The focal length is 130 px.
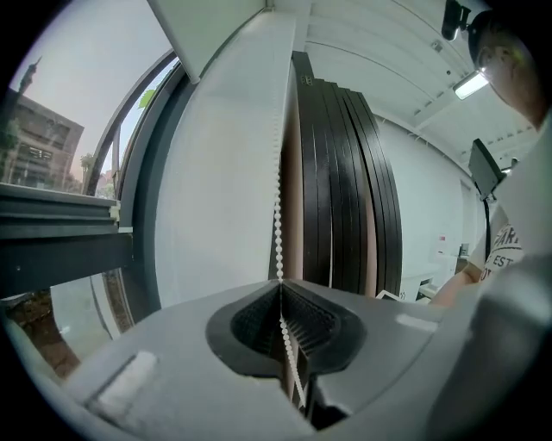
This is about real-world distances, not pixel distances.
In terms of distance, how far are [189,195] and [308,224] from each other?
0.260m

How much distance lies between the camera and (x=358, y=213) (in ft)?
1.219

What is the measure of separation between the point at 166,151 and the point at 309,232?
36.3 centimetres

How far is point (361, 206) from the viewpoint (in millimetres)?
373

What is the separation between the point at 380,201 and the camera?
1.232 ft

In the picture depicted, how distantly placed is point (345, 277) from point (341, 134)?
48.4 cm

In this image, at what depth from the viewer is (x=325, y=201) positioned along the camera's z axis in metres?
0.268

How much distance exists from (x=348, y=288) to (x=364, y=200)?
0.956ft

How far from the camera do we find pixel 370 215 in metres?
0.377

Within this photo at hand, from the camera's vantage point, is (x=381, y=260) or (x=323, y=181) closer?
(x=323, y=181)

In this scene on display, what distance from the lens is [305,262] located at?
26.4 cm

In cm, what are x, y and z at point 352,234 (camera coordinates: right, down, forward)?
(23.3, 5.0, 36.8)

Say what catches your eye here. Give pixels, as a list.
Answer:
- white bead chain (279, 214)

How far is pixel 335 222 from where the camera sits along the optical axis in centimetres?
36.5

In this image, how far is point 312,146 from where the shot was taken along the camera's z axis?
270 mm

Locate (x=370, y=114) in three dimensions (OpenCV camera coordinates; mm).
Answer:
(399, -445, 395)

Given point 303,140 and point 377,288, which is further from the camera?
point 377,288
